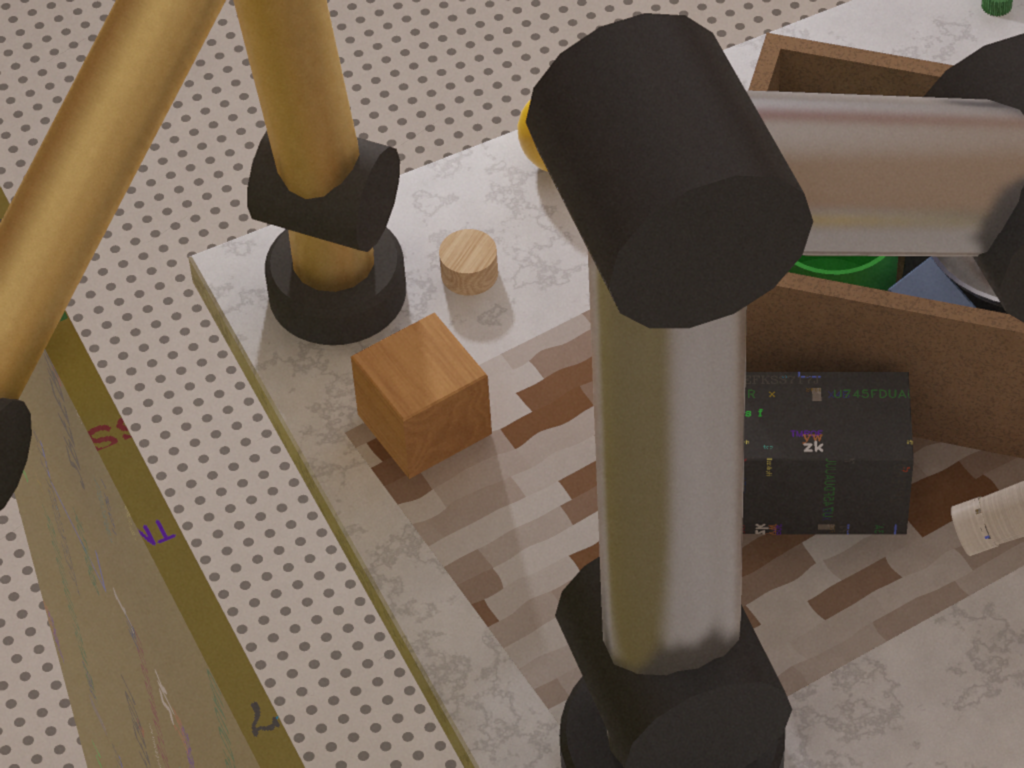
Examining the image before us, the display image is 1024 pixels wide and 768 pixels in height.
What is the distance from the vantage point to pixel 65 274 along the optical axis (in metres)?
1.782

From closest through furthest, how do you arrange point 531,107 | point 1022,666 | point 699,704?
point 531,107 → point 699,704 → point 1022,666

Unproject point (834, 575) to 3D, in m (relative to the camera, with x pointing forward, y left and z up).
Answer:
(1.993, -0.193, -0.114)

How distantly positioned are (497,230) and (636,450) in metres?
0.564

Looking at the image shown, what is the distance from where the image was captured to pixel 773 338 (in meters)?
2.017

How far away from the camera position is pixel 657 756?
1800 millimetres

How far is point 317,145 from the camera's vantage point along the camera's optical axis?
1.978m

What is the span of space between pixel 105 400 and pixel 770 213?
0.469 metres

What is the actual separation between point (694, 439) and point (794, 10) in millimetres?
1587

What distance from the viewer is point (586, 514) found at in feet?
6.652

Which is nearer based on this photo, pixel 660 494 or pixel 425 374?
pixel 660 494

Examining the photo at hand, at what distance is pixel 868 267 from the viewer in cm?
202.6

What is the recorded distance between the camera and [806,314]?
6.529 feet

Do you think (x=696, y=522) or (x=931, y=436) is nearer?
(x=696, y=522)

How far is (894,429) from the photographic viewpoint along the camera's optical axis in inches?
77.28

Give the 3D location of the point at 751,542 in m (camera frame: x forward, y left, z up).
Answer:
(2.010, -0.144, -0.095)

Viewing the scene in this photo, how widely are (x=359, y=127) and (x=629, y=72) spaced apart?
1.603 m

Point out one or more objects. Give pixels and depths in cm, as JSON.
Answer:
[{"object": "block", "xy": [422, 395], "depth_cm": 201.2}]
